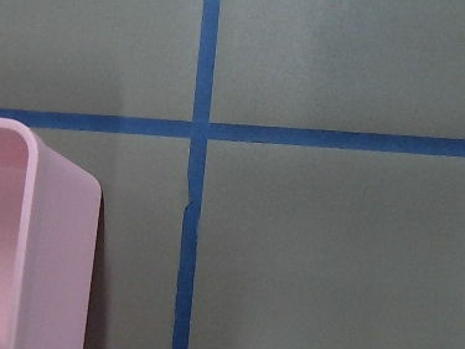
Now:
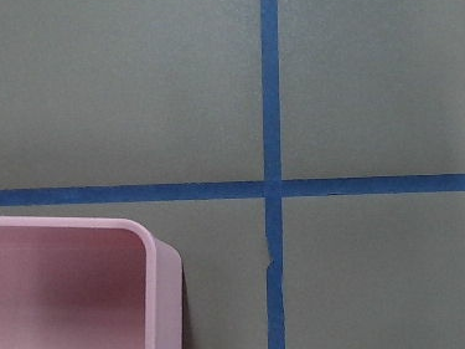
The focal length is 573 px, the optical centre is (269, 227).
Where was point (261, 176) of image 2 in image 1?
[189, 117]
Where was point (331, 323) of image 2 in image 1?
[242, 270]
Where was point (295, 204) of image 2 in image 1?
[219, 147]
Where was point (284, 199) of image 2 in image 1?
[209, 141]
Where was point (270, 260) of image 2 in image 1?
[189, 200]
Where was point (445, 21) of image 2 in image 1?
out of view
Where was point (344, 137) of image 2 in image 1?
[276, 86]
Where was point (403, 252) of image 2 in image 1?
[321, 207]
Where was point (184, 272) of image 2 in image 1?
[103, 203]
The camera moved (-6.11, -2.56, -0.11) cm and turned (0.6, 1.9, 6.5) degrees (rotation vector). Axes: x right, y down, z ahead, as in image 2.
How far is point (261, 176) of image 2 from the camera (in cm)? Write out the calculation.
Match in image 1: (189, 117)
Lens distortion: small
Without the rotation = (189, 117) rotated by (-0.6, -1.9, -6.5) degrees = (158, 133)
Shift in x = 158 - 261 = -103 px
Pixels from centre = 158 - 269 = -111 px
Depth = (focal length · move right - pixels from centre · move ahead) / shift = (573 · (-6.11) - (-111) · (-0.11)) / (-103) = (-3501.03 - 12.21) / (-103) = -3513.24 / (-103) = 34.1 cm
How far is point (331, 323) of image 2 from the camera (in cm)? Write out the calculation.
Match in image 1: (242, 270)
Lens distortion: small
Without the rotation = (242, 270) rotated by (-0.6, -1.9, -6.5) degrees = (228, 280)
Shift in x = 228 - 331 = -103 px
Pixels from centre = 228 - 269 = -41 px
Depth = (focal length · move right - pixels from centre · move ahead) / shift = (573 · (-6.11) - (-41) · (-0.11)) / (-103) = (-3501.03 - 4.51) / (-103) = -3505.54 / (-103) = 34.0 cm
